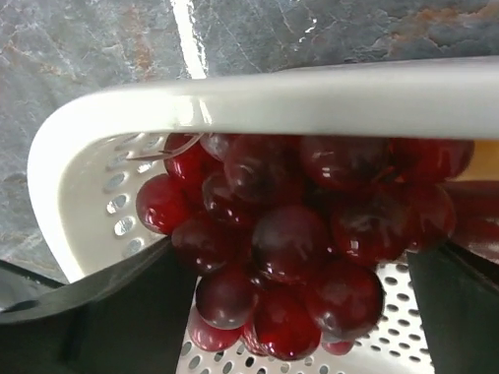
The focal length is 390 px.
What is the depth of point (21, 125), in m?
0.262
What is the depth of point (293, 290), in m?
0.110
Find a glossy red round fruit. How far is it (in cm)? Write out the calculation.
Location: (286, 334)
Edges: (262, 295), (303, 357)
Apparent span = √((303 − 262)² + (357 − 295)²) = 74 px
Actual span ≈ 2.2 cm
Depth = focal length × actual span ÷ apparent span = 390 × 2.2 ÷ 74 = 11.6 cm
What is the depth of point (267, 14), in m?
0.147
